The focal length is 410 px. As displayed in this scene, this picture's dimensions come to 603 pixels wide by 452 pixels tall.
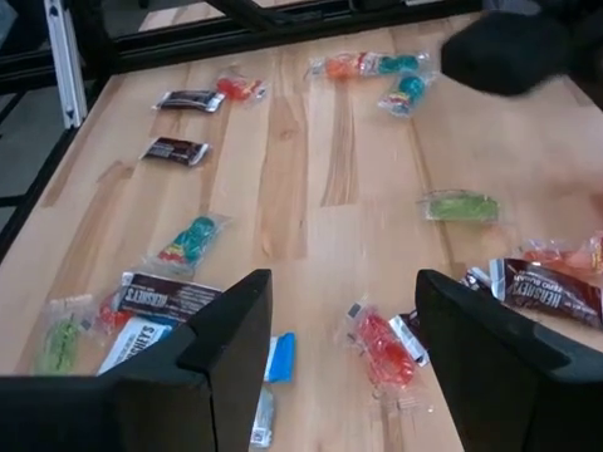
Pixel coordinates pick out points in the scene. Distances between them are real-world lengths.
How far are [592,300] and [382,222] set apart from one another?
14.1 cm

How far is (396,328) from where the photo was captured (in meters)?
0.243

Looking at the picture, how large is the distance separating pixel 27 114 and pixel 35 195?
2.507 m

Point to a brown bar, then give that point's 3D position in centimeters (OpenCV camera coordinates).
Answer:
[552,291], at (14.6, 3.8, 23.1)

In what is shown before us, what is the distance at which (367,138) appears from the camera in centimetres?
37.0

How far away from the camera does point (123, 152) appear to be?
435 mm

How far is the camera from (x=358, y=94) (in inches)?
16.32

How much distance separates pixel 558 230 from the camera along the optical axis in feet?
0.889

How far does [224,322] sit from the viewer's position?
7.5cm

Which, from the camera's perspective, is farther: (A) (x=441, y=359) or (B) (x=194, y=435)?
(A) (x=441, y=359)

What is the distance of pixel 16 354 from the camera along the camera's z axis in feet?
0.979

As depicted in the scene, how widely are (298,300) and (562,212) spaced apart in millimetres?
195

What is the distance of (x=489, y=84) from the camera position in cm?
22.7

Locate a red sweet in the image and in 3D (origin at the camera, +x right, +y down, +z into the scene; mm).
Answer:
(381, 342), at (47, 68, 236)

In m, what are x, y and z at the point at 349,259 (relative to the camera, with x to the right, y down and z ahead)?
(0.035, 0.024, 0.292)

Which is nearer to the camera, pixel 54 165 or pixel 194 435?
pixel 194 435

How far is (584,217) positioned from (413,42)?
11.19 inches

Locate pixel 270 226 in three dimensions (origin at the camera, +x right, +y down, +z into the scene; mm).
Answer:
(-24, 0, 328)

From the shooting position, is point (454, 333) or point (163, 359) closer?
point (163, 359)
